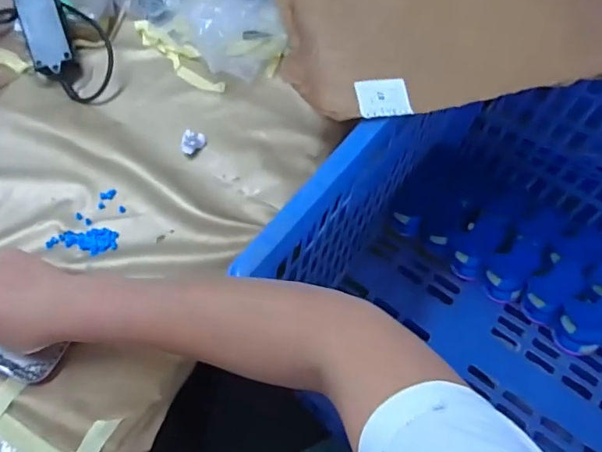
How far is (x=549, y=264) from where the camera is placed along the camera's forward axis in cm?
91.4

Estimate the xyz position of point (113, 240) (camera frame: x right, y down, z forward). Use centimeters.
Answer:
(-20.2, 1.5, 51.1)

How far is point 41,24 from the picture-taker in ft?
1.905

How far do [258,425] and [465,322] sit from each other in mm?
525

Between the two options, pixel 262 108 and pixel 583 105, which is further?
pixel 583 105

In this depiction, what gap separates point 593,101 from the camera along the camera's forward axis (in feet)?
2.507

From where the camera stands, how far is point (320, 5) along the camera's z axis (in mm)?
639

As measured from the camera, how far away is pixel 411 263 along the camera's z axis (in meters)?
0.940

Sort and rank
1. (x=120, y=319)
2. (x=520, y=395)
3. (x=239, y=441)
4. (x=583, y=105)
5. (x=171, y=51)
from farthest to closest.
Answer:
(x=520, y=395)
(x=583, y=105)
(x=171, y=51)
(x=239, y=441)
(x=120, y=319)

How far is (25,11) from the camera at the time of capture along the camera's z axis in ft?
1.894

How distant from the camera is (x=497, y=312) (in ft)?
3.013

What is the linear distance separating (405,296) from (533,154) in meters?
0.340

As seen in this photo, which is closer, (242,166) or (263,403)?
(263,403)

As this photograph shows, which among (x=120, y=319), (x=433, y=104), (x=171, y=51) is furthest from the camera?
(x=171, y=51)

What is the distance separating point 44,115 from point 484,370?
2.596ft

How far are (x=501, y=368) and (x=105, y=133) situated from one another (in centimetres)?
74.0

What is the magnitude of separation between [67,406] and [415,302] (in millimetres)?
650

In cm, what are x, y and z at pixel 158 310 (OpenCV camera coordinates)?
(-11.6, 6.8, 39.0)

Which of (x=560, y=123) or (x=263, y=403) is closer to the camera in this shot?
(x=263, y=403)

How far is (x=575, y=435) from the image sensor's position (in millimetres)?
832

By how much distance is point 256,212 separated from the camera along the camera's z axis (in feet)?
1.780

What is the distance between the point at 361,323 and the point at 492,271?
0.650 m

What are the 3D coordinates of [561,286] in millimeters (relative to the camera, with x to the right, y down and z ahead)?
(449, 105, 898)
